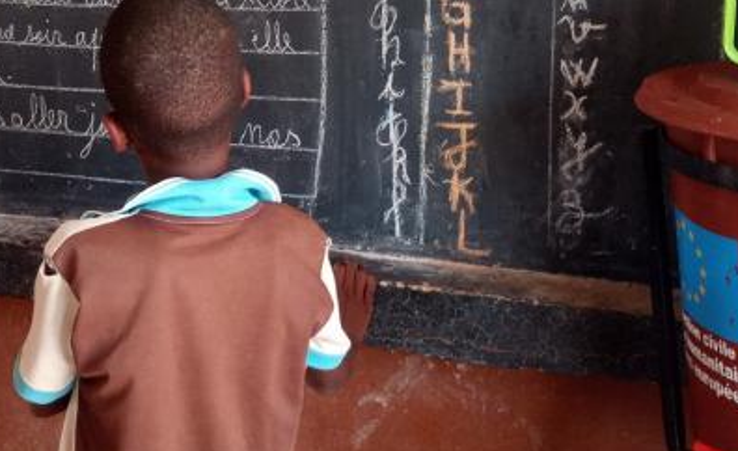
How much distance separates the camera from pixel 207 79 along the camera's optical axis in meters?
1.71

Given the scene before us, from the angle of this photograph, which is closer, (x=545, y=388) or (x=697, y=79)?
(x=697, y=79)

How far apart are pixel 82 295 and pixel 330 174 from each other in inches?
34.9

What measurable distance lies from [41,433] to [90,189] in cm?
55

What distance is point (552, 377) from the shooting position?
8.10 feet

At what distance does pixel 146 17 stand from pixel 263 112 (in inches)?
33.7

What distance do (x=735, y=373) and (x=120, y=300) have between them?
2.66 feet

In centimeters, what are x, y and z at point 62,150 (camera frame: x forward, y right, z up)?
(275, -61, 15)

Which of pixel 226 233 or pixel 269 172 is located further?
pixel 269 172

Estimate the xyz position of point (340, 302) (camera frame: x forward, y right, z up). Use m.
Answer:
(2.16, -0.04, -0.12)

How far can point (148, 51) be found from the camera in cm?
169

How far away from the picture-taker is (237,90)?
5.77ft

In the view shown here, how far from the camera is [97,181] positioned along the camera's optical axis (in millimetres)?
2735

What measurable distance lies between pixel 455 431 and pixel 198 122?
3.45ft

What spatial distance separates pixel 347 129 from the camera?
2.51 meters

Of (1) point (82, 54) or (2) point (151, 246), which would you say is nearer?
(2) point (151, 246)

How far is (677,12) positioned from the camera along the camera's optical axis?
7.36 feet

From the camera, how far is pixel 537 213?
2.41 meters

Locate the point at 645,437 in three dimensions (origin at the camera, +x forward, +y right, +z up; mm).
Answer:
(2437, 472, -361)

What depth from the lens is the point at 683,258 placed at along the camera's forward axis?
1.95m

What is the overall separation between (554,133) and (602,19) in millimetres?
207
